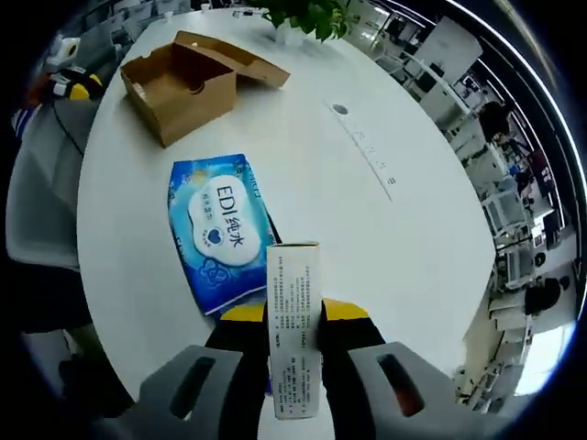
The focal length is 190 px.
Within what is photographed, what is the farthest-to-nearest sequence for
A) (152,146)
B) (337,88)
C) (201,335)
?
(337,88)
(152,146)
(201,335)

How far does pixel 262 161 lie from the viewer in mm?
295

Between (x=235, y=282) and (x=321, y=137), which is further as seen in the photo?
(x=321, y=137)

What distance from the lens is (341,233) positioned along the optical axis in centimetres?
28.9

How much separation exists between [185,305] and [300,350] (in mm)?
181

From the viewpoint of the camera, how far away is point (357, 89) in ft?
1.599

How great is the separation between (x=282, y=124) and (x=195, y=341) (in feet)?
1.244

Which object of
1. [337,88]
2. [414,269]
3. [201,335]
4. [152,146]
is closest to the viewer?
[201,335]

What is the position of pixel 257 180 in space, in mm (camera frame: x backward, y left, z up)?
(-281, 55, 55)

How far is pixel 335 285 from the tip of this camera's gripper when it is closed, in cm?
14.4

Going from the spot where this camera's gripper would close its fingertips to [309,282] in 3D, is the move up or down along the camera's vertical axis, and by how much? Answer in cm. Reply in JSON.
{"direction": "up", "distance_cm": 2.2}

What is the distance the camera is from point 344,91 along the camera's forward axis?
457mm

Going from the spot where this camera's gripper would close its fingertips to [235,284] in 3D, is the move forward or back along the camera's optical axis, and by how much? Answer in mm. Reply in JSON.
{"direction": "forward", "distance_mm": 59}

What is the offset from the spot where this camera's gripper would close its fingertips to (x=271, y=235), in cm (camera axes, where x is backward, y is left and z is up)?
(-8.9, 3.8, 3.5)

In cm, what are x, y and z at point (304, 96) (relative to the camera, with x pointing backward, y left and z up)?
(-39.2, -2.5, 28.3)

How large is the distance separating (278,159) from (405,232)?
272 mm

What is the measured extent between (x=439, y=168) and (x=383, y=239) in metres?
0.399

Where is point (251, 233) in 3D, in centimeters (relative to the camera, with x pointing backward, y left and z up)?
(-21.1, 4.7, -1.8)

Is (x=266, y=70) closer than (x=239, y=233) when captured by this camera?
No

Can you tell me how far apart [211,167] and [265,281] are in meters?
0.153

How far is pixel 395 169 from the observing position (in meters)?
0.385

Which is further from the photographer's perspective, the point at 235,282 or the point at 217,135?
the point at 217,135

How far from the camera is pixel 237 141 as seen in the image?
296 mm

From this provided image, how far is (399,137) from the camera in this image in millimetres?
448

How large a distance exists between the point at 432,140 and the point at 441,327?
604mm

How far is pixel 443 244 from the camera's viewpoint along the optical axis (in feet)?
1.178

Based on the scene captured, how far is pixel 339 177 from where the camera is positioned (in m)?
0.327
